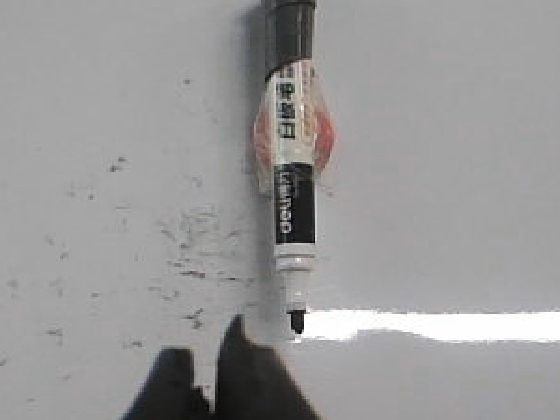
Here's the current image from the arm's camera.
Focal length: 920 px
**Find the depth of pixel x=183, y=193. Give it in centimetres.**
34.2

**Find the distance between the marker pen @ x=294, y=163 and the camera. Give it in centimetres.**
31.9

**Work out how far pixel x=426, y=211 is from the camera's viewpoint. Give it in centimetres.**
34.4

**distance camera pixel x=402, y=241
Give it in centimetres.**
34.2

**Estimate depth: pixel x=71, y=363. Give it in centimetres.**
32.8

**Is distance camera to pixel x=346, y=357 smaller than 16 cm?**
No

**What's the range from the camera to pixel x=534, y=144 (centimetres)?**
35.1

